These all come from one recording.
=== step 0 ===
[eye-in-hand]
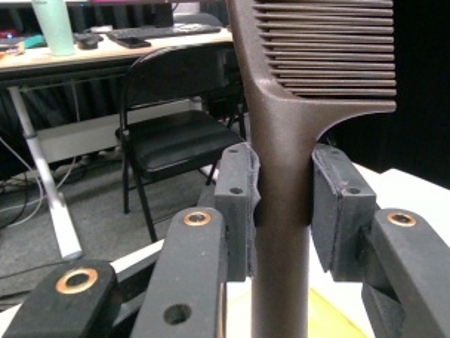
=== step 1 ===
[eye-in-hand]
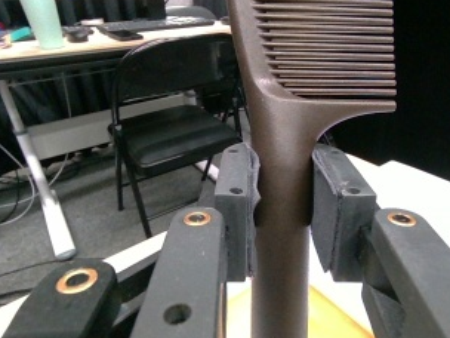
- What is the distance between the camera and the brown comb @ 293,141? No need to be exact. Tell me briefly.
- 0.10 m or so.
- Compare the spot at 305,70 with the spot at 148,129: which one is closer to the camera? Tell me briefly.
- The spot at 305,70 is nearer.
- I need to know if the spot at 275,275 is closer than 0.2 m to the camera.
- Yep.
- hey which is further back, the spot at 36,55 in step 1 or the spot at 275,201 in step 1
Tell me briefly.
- That would be the spot at 36,55 in step 1.
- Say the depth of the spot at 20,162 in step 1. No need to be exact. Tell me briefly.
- It's roughly 1.68 m from the lens.
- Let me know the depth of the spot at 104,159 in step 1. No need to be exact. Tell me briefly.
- Maybe 1.96 m.
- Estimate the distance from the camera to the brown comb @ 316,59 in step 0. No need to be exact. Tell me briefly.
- It's 0.10 m away.
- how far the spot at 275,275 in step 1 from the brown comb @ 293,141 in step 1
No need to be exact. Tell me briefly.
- About 0.04 m, straight-line.
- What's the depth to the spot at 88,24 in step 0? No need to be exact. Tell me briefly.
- It's 1.69 m away.
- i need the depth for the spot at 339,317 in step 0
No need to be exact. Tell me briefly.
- Its depth is about 0.27 m.
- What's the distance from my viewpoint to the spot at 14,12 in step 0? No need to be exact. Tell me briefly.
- Around 1.51 m.
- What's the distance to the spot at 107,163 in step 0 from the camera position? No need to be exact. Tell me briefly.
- Around 1.97 m.
